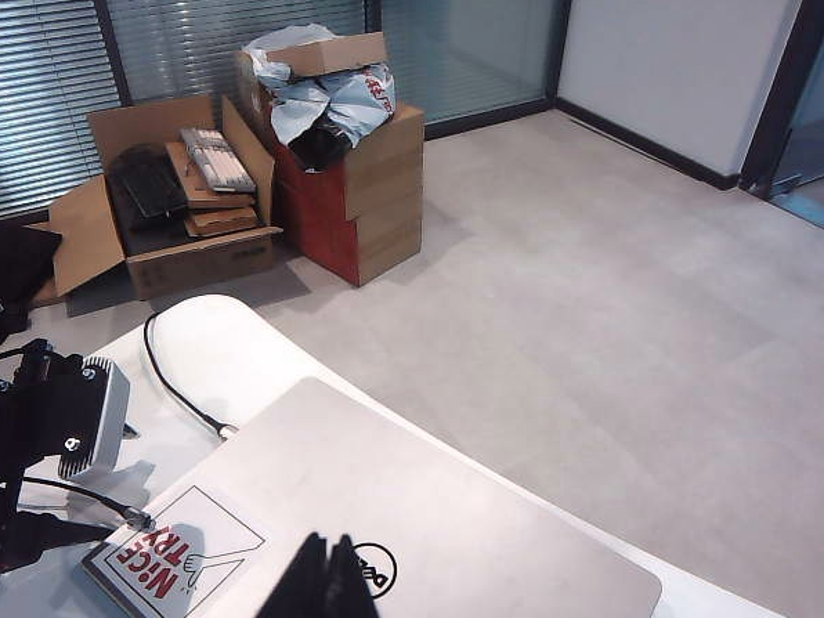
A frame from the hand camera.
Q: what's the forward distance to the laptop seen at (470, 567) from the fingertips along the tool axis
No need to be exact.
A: 8 inches
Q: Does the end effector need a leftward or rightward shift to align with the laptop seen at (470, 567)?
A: right
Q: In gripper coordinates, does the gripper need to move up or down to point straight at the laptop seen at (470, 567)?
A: down
